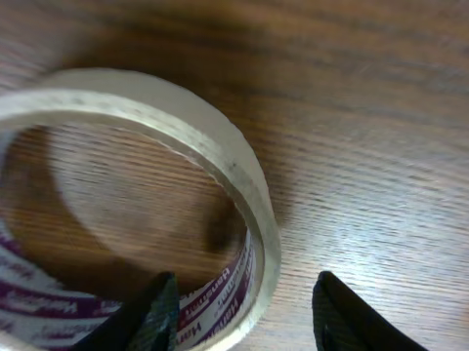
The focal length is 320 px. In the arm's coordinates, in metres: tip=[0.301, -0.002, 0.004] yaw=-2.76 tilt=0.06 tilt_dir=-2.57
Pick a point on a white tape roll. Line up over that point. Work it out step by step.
White tape roll: pixel (40, 316)
Going straight down, the gripper lands at: (248, 287)
Error right in the picture ~ -0.067 m
Error up in the picture ~ -0.013 m
Picture right, in the arm's axes = (cos(yaw), sin(yaw)) = (cos(-2.76), sin(-2.76)) = (-0.928, -0.372)
Picture up, in the arm's axes = (-sin(yaw), cos(yaw)) = (0.372, -0.928)
Move = error right * picture right + error up * picture up = -0.067 * (-0.928, -0.372) + (-0.013) * (0.372, -0.928) = (0.057, 0.037) m
Goal = tip + move = (0.301, -0.002) + (0.057, 0.037) = (0.358, 0.035) m
Length of the move = sqrt(0.057**2 + 0.037**2) = 0.068 m
Lined up before moving (within 0.02 m)? 0.068 >= 0.02, so no
